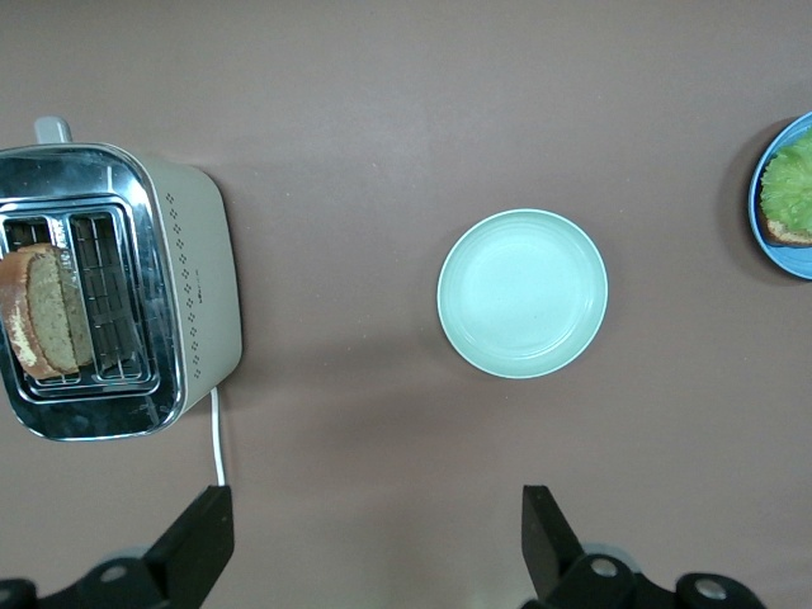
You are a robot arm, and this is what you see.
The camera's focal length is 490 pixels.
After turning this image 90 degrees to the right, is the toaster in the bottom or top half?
Top.
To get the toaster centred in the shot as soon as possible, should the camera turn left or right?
Left.
